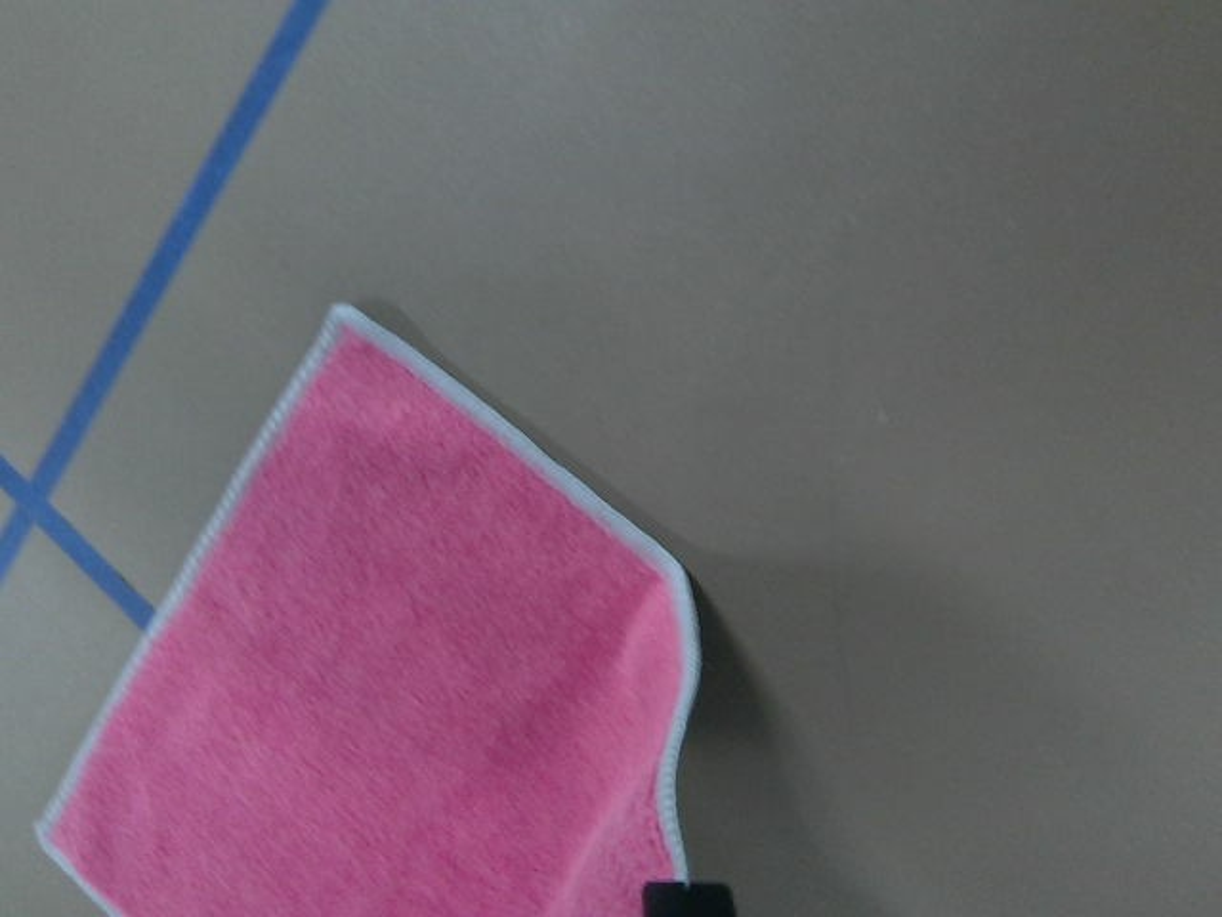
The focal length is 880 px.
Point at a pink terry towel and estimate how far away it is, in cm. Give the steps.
Location: (405, 688)
Edge pixels: (178, 581), (684, 869)
Apparent size = √((684 − 178)² + (869 − 581)²) = 582 px
True size ≈ 19.1 cm
Depth = focal length × true size / apparent size = 880 × 19.1 / 582 = 28.9 cm
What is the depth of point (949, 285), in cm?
22.6
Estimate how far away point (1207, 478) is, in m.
0.22
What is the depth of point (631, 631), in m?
0.26
